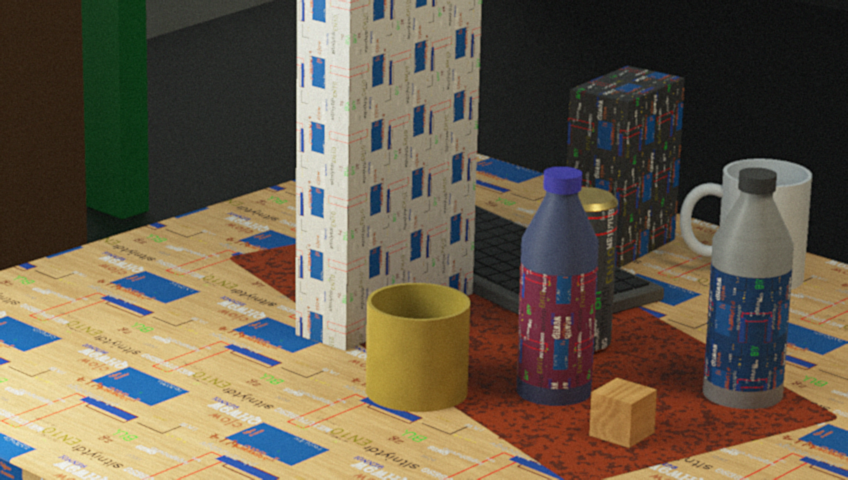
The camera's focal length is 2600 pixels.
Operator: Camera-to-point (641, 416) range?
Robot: 6.6 ft.
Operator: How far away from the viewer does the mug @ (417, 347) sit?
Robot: 6.7 ft.
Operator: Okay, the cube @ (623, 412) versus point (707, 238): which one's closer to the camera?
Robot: The cube @ (623, 412).
